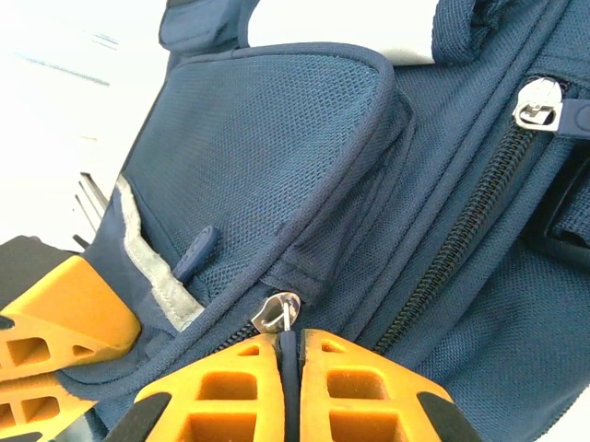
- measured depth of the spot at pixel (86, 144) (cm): 65.9
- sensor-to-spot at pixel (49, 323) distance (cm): 11.1
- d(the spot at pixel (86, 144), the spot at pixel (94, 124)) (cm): 3.9
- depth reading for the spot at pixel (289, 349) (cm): 7.9
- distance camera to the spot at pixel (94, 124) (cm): 65.3
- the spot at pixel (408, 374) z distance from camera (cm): 6.9
